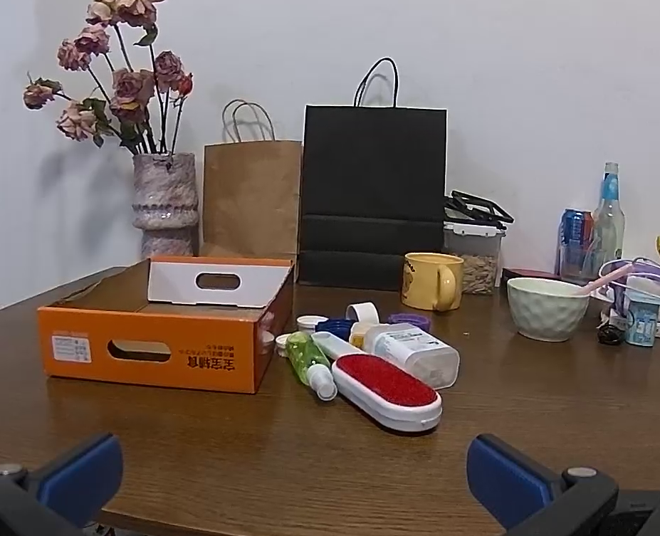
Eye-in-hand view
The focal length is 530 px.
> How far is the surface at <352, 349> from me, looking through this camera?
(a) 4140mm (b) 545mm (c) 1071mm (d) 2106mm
(b)
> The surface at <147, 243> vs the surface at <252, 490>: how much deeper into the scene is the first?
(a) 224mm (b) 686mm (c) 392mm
(b)
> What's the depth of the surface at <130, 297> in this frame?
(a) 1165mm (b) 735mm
(b)
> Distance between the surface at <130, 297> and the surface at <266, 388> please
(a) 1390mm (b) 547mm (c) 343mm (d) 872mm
(c)
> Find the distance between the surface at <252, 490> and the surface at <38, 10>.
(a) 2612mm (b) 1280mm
(b)
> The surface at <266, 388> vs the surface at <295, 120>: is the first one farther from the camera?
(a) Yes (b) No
(b)
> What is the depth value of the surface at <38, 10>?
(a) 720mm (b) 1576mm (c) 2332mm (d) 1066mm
(d)
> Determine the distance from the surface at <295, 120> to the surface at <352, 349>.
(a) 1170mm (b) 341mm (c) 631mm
(c)
